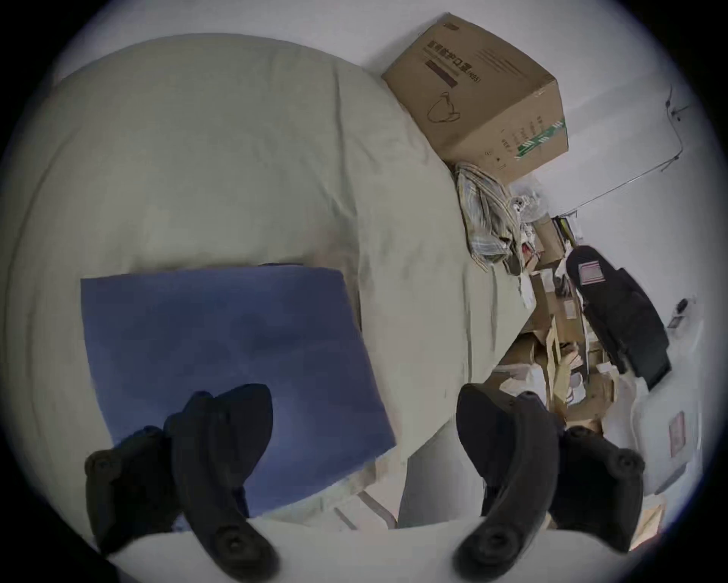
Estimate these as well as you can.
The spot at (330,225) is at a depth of 242 mm.
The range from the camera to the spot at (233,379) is 124 mm.
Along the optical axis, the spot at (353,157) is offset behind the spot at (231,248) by 137 mm.
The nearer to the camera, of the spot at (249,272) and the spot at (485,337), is the spot at (249,272).
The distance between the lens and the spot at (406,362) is 251 mm.
